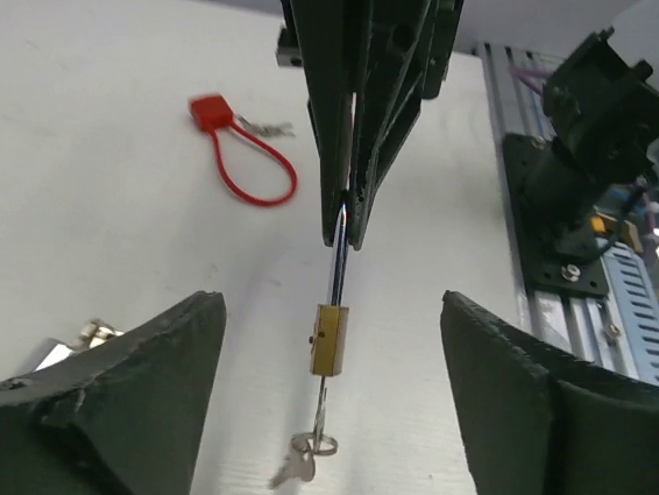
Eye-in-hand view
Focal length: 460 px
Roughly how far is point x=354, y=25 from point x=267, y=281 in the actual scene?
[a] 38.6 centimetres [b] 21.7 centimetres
b
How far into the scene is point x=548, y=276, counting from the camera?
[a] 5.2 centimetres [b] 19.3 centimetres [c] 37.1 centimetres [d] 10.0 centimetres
c
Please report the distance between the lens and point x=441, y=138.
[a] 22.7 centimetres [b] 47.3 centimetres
b
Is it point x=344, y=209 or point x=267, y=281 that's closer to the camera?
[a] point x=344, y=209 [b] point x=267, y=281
a
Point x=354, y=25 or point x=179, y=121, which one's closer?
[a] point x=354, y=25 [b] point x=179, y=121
a
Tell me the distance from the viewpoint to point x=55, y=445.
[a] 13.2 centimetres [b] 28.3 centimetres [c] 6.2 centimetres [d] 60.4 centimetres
c
